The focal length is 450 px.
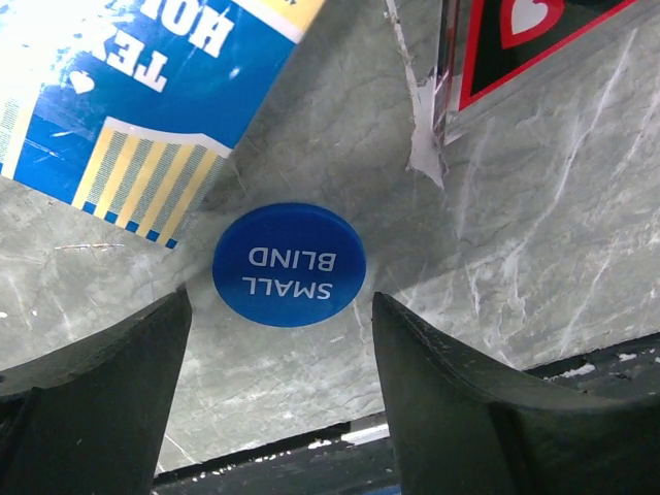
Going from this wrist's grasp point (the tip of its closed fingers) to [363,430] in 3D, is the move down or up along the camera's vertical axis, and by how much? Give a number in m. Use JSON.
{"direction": "down", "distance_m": 0.067}

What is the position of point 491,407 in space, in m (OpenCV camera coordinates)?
(0.021, 0.021, 0.060)

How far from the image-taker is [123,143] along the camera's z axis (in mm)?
91

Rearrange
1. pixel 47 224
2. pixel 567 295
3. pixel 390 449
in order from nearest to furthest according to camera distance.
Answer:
pixel 47 224 < pixel 567 295 < pixel 390 449

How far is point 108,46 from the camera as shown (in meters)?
0.080

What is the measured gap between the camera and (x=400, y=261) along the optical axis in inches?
5.84

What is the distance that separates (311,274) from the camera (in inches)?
5.53

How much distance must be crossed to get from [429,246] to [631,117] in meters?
0.064

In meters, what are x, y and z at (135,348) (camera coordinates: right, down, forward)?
(-0.044, 0.023, 0.097)

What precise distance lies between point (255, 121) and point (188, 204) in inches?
1.15

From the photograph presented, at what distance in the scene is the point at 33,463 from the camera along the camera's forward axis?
0.196ft

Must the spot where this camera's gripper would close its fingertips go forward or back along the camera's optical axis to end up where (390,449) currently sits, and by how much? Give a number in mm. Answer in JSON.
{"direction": "forward", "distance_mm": 70}

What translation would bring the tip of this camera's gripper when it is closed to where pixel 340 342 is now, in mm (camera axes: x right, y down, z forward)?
(22, 18, 21)

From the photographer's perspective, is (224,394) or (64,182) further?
(224,394)

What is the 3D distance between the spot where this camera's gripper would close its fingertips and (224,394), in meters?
0.060

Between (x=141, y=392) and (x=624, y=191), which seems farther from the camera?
(x=624, y=191)

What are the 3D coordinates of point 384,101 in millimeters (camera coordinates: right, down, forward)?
(14, -37, 115)

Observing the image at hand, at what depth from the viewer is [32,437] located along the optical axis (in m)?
0.059

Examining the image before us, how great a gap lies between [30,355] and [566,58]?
19.3 centimetres

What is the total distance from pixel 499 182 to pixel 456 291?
0.043 meters

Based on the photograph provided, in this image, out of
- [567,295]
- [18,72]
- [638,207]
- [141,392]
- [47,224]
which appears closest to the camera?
[18,72]

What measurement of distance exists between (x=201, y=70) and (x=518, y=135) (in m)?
0.087

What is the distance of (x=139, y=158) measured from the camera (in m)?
0.094

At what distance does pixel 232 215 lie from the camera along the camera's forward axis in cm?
13.0

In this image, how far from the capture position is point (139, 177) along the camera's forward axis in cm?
9.7

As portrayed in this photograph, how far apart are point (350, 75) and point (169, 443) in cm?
17.9

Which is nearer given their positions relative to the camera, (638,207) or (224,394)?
(638,207)
